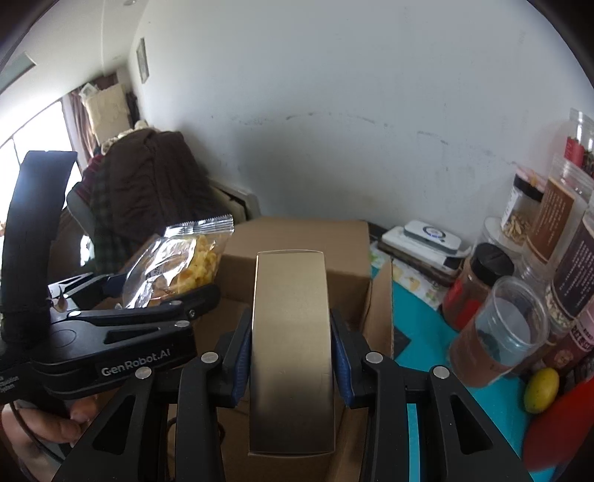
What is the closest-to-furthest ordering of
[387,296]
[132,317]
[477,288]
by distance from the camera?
1. [132,317]
2. [387,296]
3. [477,288]

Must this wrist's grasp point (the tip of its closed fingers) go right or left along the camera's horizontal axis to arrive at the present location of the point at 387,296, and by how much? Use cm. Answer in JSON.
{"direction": "right", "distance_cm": 6.4}

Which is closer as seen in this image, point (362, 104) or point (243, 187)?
point (362, 104)

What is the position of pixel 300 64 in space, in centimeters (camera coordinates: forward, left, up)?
(34.7, -1.5, 38.4)

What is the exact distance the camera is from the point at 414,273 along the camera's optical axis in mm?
315

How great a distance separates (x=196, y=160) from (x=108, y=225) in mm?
658

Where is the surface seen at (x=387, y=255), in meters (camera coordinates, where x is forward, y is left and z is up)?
(0.352, -0.155, -0.003)

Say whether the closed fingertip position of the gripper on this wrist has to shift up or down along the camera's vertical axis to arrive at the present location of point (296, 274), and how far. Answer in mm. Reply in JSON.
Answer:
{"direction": "up", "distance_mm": 26}

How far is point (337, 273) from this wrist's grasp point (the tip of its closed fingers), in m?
0.098

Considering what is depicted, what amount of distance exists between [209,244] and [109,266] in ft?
2.036

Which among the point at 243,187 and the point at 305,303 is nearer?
the point at 305,303

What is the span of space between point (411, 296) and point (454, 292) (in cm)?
6.4

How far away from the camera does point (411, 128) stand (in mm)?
281

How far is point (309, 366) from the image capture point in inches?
3.42

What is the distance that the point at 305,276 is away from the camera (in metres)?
0.113

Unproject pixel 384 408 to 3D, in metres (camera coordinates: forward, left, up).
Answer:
(0.051, -0.026, -0.044)

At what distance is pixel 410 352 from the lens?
22.4cm

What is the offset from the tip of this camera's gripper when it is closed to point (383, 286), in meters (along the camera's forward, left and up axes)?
(0.038, -0.069, 0.011)

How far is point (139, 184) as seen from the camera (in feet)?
1.789

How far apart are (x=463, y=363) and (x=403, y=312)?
11.1cm

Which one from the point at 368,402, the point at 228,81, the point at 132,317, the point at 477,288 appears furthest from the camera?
the point at 228,81

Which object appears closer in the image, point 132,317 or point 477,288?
point 132,317

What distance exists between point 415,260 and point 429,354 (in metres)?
0.148

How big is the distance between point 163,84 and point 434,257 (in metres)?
1.523

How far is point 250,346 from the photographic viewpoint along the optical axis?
94 millimetres

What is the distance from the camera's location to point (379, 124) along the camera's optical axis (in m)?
0.320

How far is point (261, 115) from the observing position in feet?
1.707
